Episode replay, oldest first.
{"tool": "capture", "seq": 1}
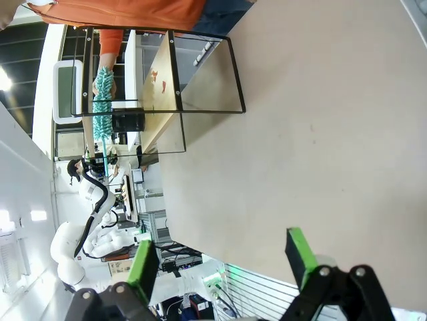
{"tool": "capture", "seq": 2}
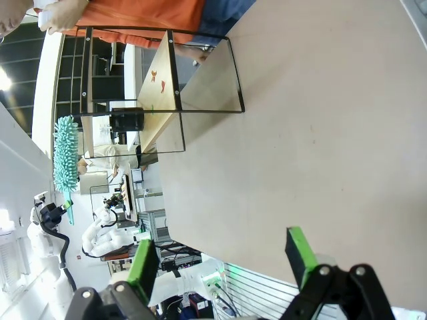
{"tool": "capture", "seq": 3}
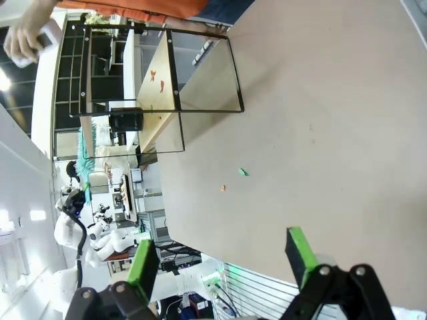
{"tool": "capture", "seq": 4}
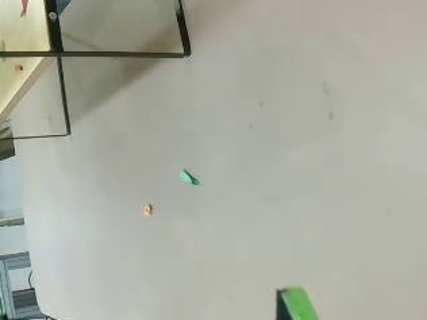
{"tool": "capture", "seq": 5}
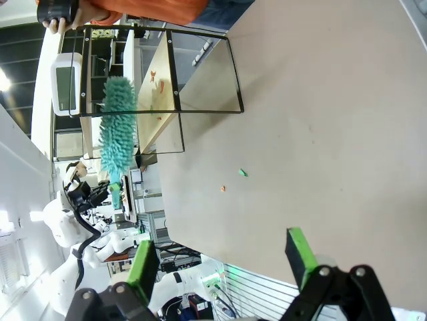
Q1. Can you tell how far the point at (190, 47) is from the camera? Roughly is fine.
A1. 219 cm

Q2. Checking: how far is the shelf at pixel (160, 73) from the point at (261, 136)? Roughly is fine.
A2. 27 cm

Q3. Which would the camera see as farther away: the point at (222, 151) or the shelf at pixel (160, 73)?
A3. The point at (222, 151)

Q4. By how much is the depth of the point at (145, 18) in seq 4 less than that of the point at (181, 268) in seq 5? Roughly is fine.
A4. 184 cm

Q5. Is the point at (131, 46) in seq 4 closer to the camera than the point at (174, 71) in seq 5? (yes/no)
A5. No

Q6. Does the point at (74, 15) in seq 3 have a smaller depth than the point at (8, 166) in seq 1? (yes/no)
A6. No

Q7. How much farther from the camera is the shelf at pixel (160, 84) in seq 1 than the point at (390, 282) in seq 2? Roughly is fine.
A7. 29 cm

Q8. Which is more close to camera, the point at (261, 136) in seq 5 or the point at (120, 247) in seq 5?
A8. The point at (261, 136) in seq 5

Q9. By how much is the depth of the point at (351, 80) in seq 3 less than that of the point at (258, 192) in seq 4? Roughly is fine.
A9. 18 cm

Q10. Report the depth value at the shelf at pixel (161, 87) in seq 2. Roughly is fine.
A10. 52 cm

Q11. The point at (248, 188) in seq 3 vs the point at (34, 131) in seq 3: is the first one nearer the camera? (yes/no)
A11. Yes

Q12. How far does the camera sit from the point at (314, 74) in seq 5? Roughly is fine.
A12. 34 cm

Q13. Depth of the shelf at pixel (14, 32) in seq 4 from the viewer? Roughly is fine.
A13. 52 cm

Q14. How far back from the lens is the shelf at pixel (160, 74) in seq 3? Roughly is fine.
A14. 52 cm

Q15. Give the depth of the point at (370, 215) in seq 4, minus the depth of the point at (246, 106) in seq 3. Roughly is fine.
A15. -16 cm

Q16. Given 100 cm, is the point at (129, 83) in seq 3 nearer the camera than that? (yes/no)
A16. No

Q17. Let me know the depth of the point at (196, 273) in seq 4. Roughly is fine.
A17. 56 cm

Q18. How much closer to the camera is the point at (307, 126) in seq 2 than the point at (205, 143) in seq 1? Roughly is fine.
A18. 35 cm

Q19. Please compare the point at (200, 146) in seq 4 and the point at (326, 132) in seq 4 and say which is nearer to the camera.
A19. The point at (326, 132) in seq 4

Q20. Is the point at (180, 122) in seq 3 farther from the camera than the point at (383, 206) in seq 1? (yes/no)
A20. Yes

